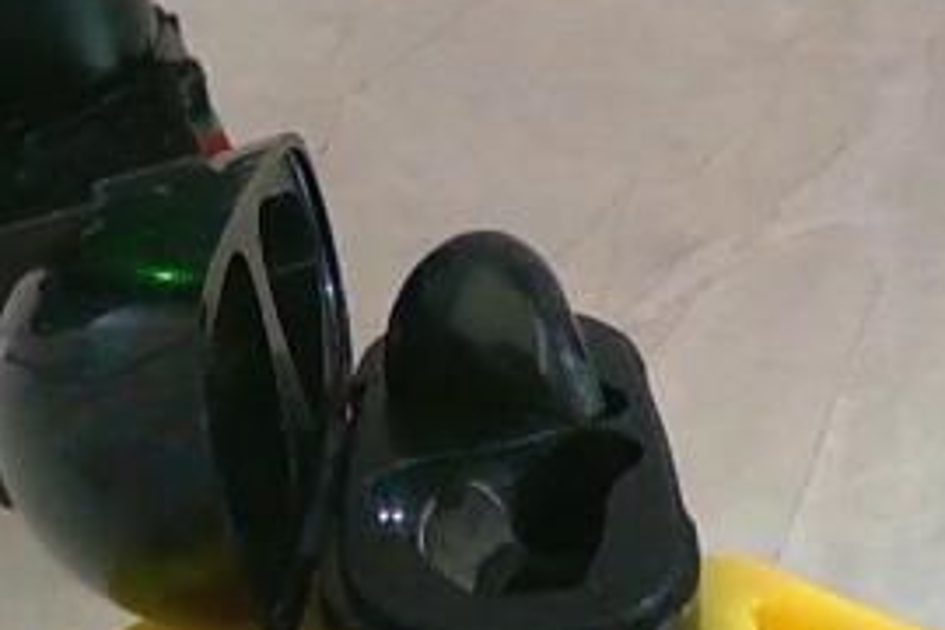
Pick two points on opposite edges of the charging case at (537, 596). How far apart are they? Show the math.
Actual span ≈ 1.9 cm
Edges: (320, 596), (698, 596)
Span in pixels = 698 - 320 = 378 px
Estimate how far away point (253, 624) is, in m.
0.071
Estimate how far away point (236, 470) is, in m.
0.070
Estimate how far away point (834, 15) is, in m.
0.425
